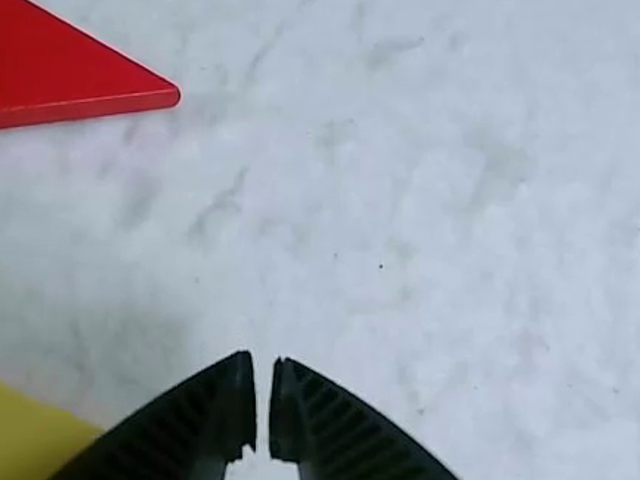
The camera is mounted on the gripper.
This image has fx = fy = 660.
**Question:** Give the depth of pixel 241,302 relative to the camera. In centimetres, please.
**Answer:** 17.1 centimetres

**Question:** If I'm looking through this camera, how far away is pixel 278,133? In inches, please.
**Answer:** 7.6 inches

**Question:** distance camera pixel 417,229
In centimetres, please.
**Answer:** 19.3 centimetres

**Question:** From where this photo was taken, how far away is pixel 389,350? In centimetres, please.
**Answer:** 17.6 centimetres

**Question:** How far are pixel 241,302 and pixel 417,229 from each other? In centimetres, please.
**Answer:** 5.7 centimetres

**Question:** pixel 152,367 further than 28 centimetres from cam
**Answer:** no

